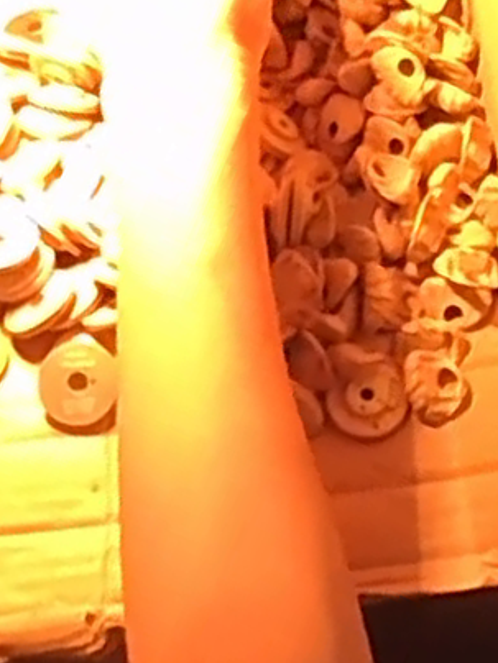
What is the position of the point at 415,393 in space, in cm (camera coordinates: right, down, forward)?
(5.5, 2.0, 36.2)

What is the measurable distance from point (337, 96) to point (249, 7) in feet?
0.28

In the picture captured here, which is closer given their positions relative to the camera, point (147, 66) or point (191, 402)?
point (191, 402)

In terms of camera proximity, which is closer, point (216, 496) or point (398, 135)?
point (216, 496)

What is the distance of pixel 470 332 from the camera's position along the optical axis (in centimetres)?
37.7

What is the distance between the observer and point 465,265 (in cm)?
37.3

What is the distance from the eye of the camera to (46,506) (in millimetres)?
366

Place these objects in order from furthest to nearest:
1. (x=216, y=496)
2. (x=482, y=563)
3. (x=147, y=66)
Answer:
(x=147, y=66), (x=482, y=563), (x=216, y=496)

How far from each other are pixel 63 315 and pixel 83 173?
0.191ft

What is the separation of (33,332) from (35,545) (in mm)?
72

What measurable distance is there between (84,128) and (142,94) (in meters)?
0.03

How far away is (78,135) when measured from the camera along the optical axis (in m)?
0.42

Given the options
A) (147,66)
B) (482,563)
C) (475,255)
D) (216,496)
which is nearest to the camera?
(216,496)

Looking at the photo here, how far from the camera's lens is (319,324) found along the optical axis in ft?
1.20

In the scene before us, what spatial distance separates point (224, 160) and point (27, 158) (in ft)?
0.43

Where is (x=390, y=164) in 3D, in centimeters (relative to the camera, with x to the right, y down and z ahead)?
(5.2, -6.1, 39.0)

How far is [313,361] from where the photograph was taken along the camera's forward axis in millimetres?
365

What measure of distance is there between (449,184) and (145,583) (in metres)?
0.20

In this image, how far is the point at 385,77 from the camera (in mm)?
394

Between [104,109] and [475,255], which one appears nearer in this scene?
[475,255]

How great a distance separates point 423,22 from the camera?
1.329ft

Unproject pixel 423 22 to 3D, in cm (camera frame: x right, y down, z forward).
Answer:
(6.7, -11.9, 40.5)

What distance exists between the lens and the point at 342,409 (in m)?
0.36
